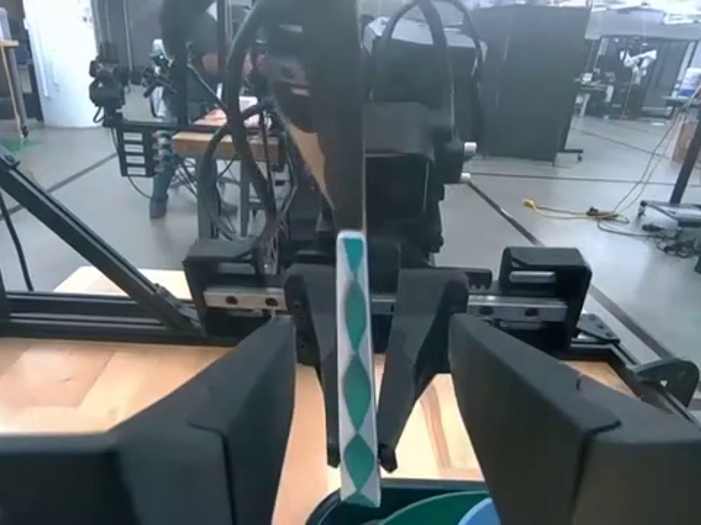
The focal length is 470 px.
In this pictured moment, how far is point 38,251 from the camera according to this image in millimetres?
2389

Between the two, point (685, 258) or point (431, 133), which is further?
point (685, 258)

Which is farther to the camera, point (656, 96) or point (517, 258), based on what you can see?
point (656, 96)

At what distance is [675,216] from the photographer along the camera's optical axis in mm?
3649

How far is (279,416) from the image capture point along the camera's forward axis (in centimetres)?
8.7

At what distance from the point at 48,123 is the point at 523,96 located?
15.145ft

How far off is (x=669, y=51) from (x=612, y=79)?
492 mm

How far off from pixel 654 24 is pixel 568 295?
5380 mm

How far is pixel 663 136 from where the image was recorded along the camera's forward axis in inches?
176.13

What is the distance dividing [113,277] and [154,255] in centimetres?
217.4

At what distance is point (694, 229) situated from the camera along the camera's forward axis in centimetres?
359.8

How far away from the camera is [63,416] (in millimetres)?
417

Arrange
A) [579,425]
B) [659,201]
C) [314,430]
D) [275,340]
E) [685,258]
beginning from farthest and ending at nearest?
[659,201], [685,258], [314,430], [275,340], [579,425]

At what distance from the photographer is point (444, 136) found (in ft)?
0.734

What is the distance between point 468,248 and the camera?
10.049ft

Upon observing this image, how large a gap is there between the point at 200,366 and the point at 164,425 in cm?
47.0

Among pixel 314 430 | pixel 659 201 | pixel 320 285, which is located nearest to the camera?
pixel 320 285

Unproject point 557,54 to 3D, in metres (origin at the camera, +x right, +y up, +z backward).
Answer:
(1.905, 1.922, -4.419)

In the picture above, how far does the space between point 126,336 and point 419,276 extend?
0.428 metres

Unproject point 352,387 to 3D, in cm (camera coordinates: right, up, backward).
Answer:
(0.0, -3.3, -12.6)

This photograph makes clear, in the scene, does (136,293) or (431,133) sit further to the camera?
(136,293)

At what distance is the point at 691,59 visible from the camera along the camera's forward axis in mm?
4388

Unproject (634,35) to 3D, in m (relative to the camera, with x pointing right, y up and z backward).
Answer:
(2.628, 2.103, -4.442)
